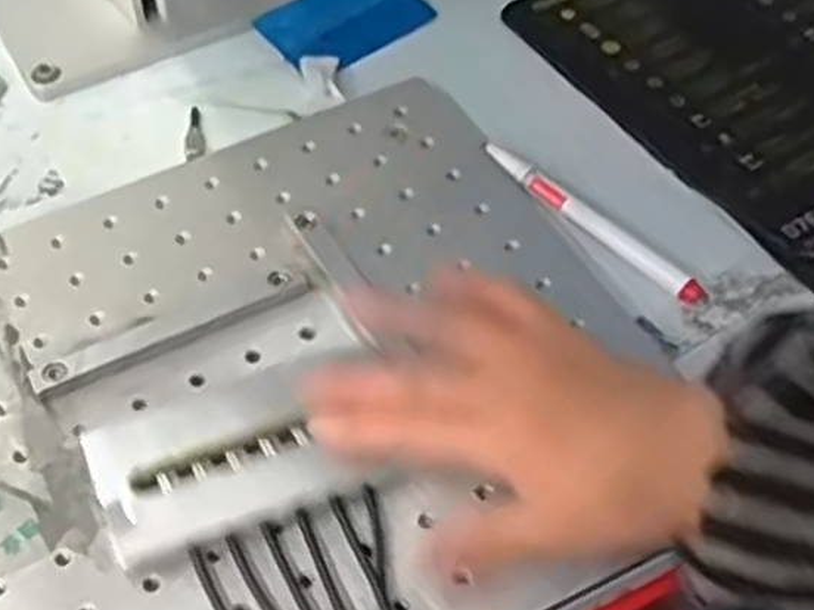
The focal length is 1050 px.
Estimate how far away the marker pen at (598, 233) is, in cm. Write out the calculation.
Opposite edges: (486, 144), (702, 301)
True size across the view ≈ 12.0 cm
Apparent size = √((702 - 486)² + (301 - 144)²) = 267 px
Depth = focal length · true size / apparent size = 1050 · 12.0 / 267 = 47.2 cm
